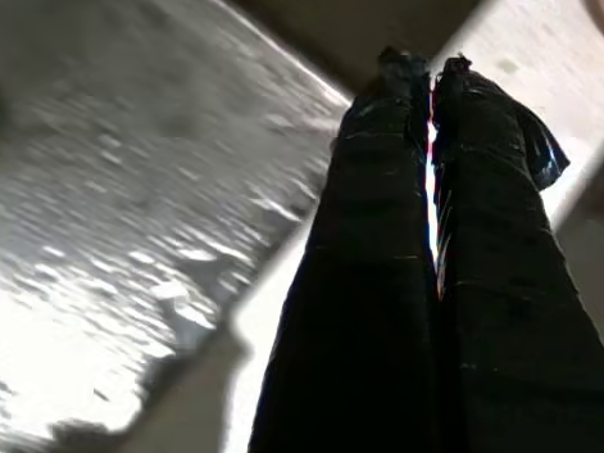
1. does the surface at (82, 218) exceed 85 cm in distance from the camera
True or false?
False
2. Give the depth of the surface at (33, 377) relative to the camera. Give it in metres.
0.588 m
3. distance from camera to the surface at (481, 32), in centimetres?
46.7 cm
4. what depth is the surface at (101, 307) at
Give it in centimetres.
60.6 cm
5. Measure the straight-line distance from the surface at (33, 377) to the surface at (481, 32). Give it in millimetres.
376 mm
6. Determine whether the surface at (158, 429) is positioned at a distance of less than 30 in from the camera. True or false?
True
